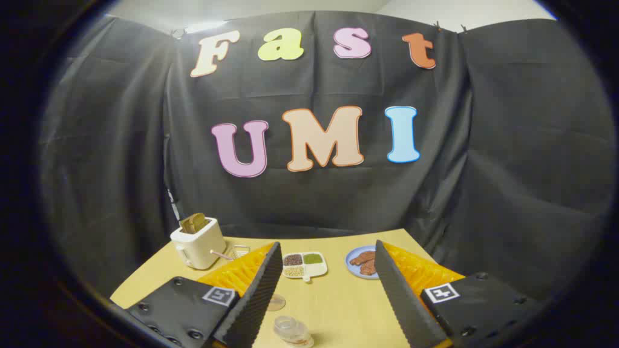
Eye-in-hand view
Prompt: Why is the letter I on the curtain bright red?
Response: It isn't red; it's light blue.

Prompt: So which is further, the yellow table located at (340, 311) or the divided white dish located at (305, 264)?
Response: the divided white dish

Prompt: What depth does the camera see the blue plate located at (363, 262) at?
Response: roughly 59.3 centimetres

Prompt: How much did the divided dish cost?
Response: The photo can't show its price.

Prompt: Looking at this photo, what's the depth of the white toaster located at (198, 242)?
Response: roughly 56.6 centimetres

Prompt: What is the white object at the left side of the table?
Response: It is a white toaster with brown bread sticking out of the top.

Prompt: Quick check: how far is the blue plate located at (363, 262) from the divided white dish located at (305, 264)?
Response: roughly 19.9 centimetres

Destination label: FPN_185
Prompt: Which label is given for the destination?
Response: The destination label is FPN_185.

